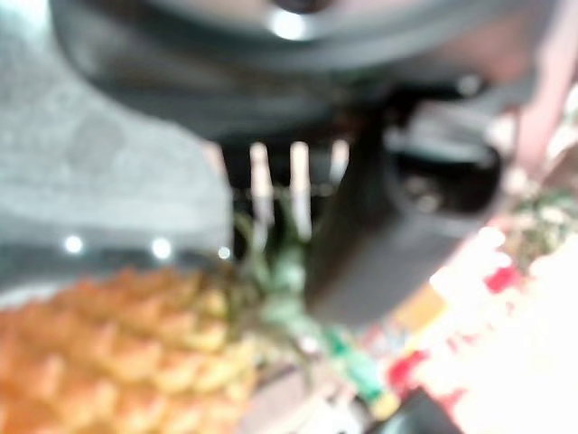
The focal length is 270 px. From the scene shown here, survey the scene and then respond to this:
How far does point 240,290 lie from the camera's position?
0.457 feet

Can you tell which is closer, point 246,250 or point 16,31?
point 246,250

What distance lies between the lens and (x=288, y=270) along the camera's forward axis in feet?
0.453

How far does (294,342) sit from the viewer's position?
12.7cm

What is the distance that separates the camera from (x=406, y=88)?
47 millimetres

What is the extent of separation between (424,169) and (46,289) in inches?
25.39

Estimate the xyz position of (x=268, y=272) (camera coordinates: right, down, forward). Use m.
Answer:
(-0.017, 0.023, 0.142)

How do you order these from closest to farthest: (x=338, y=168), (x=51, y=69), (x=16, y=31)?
(x=338, y=168)
(x=16, y=31)
(x=51, y=69)

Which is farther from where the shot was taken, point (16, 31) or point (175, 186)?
point (175, 186)

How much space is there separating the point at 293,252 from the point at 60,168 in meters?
0.491

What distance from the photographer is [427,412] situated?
1.244 metres

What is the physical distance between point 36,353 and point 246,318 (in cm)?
9.4

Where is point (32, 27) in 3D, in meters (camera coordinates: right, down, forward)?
(-0.318, -0.236, 0.314)

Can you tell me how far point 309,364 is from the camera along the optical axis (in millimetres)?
133

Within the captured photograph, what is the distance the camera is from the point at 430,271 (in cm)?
6.8

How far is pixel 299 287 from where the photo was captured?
127mm

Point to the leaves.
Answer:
[281, 272]

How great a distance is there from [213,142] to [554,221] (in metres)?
1.374
